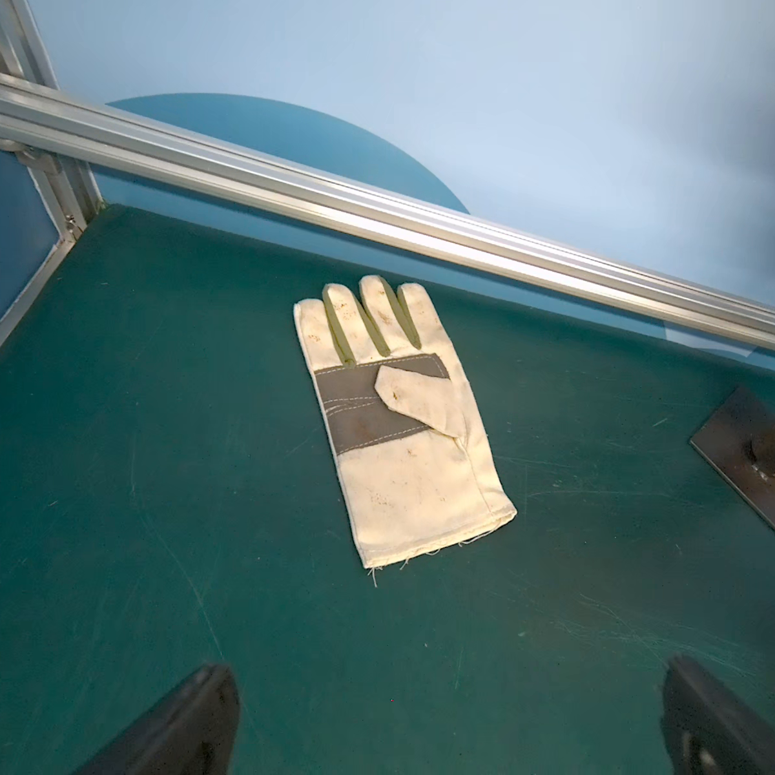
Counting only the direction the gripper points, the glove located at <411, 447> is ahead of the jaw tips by 24 cm.
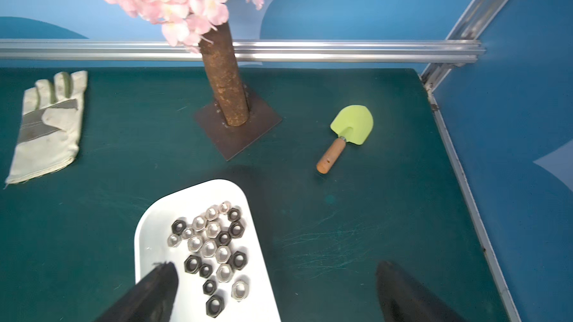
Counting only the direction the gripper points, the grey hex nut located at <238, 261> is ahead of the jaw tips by 18 cm.
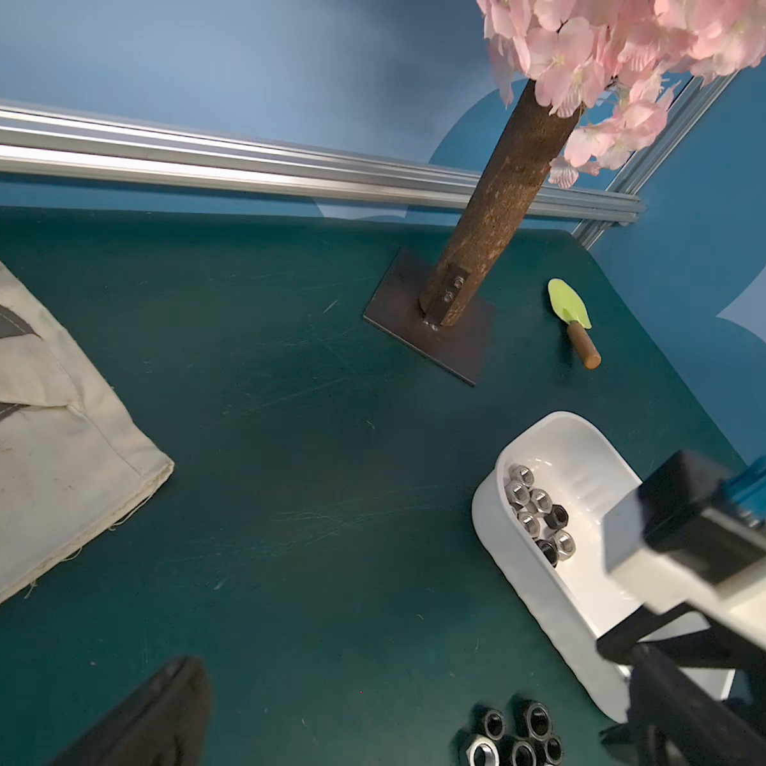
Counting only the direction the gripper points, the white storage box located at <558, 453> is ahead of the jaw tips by 31 cm.
